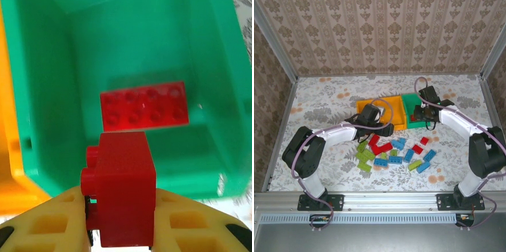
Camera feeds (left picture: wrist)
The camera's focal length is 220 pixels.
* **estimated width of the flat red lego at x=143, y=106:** 3.2 centimeters
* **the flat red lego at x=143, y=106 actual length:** 6.2 centimeters
